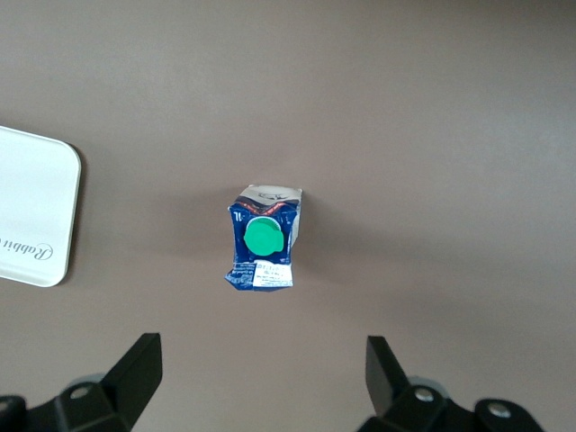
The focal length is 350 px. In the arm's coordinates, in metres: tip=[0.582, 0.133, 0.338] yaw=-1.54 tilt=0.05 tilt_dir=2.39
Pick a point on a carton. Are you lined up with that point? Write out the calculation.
Carton: at (264, 248)
Spot straight below the gripper: (281, 262)
Offset right in the image ≈ -0.015 m
Offset up in the image ≈ 0.014 m
Image right, in the arm's axes = (cos(yaw), sin(yaw)) = (cos(-1.54), sin(-1.54)) = (0.031, -1.000)
Image up, in the arm's axes = (-sin(yaw), cos(yaw)) = (1.000, 0.031)
Move = offset right × image right + offset up × image up = -0.015 × (0.031, -1.000) + 0.014 × (1.000, 0.031) = (0.014, 0.015) m
Goal = tip + move = (0.582, 0.133) + (0.014, 0.015) = (0.596, 0.148) m
Length of the move = √(0.014² + 0.015²) = 0.021 m
Lined up (within 0.02 m)? 0.021 ≥ 0.02, so no
